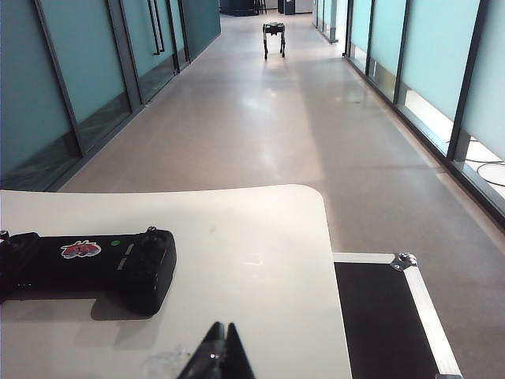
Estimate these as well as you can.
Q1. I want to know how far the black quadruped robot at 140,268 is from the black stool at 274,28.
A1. 574.3 cm.

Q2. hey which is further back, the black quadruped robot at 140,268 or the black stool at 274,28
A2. The black stool.

